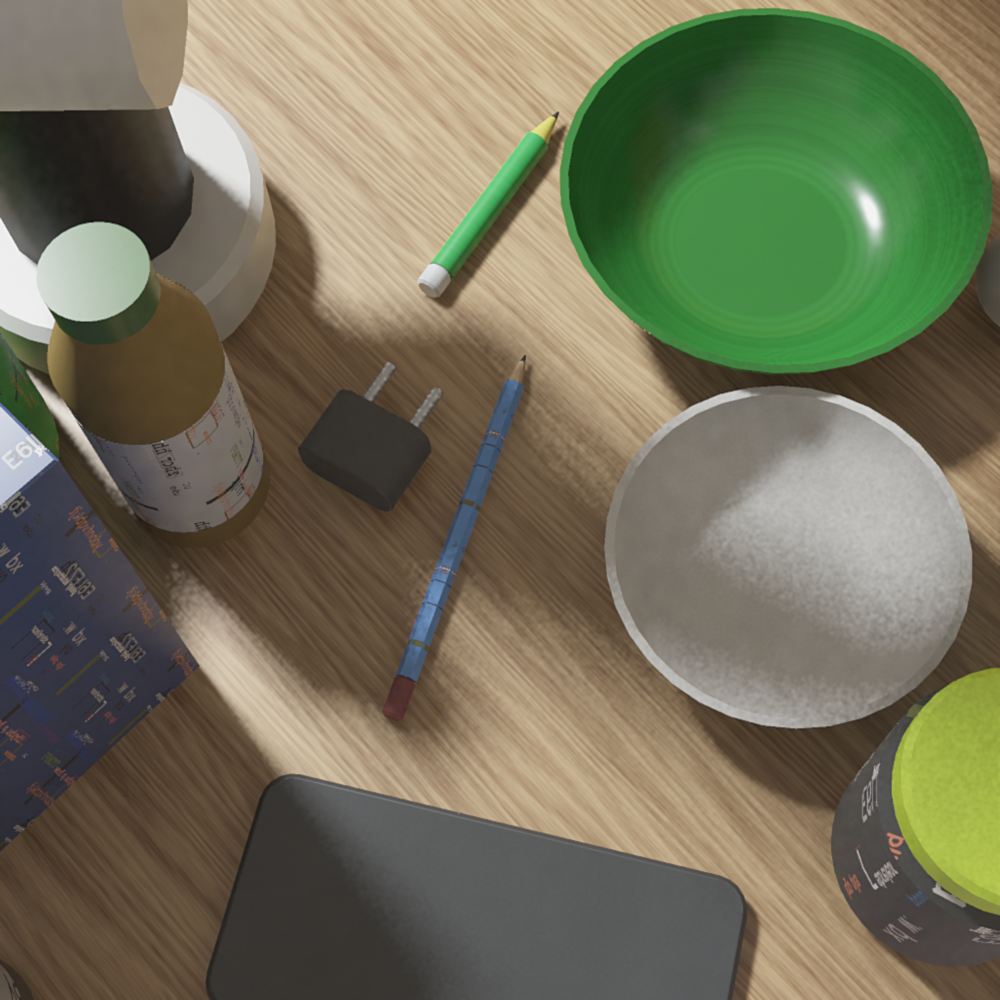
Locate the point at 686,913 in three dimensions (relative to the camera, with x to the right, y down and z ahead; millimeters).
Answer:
(56, 125, 485)

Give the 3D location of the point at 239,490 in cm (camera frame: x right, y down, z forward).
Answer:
(-8.5, -0.3, 52.2)

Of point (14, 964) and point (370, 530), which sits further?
point (370, 530)

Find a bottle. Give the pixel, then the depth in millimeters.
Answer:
(151, 388), 446 millimeters

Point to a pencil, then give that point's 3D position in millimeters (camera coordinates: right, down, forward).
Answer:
(454, 546), at (-15, 15, 534)

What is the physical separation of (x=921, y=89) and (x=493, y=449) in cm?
19.7

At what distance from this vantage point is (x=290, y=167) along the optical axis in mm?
601

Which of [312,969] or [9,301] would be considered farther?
[9,301]

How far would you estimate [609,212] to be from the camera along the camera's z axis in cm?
56.9

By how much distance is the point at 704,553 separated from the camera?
1.750ft

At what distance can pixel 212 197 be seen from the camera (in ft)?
1.82

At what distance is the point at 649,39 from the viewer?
56.7cm

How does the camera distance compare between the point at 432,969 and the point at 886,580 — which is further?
the point at 886,580

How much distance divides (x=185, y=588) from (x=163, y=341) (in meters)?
0.12

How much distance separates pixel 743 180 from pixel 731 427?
4.37 inches

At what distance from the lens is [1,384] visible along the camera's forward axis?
493 millimetres

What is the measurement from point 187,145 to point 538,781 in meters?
0.25

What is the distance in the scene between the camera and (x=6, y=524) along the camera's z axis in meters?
0.38

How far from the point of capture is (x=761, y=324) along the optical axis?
56.6cm
